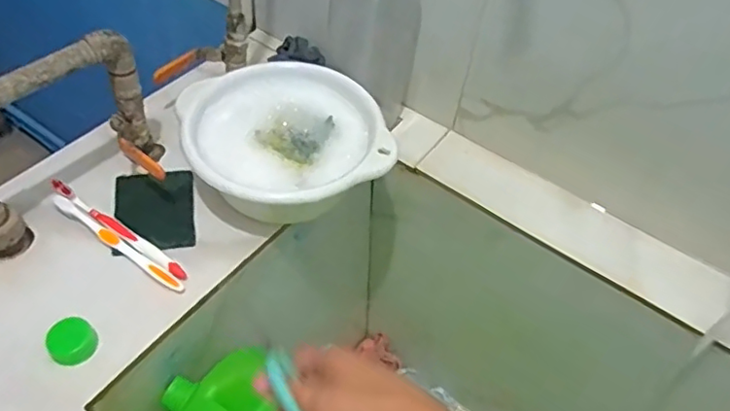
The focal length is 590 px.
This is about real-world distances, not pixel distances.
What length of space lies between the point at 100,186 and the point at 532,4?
0.485m

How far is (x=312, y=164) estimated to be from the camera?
2.013 feet

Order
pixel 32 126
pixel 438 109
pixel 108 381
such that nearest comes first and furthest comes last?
pixel 108 381 → pixel 438 109 → pixel 32 126

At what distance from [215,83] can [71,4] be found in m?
1.149

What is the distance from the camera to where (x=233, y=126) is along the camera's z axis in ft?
2.010

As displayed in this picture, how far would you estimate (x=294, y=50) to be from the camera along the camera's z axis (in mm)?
768

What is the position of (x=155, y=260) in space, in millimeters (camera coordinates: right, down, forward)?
(-204, 54, 572)

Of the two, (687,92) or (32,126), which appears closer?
(687,92)

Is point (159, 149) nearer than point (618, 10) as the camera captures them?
No

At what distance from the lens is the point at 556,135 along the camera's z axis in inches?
25.45

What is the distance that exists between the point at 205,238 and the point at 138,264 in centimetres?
7.0

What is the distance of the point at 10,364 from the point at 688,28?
656 millimetres

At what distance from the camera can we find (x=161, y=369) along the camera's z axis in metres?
0.554

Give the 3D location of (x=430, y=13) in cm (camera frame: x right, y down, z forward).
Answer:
(7.4, -21.9, 67.5)

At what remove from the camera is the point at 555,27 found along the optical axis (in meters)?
0.578

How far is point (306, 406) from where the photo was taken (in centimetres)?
39.1

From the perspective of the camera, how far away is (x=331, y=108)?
2.124ft

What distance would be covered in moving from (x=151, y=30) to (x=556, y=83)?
2.529 ft

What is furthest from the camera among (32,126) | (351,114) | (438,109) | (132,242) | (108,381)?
(32,126)

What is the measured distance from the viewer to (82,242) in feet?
1.926

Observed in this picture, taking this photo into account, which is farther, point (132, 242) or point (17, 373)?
point (132, 242)

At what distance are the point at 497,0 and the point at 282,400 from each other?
44.6cm

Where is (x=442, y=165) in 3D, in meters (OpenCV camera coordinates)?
(0.092, -0.047, 0.705)
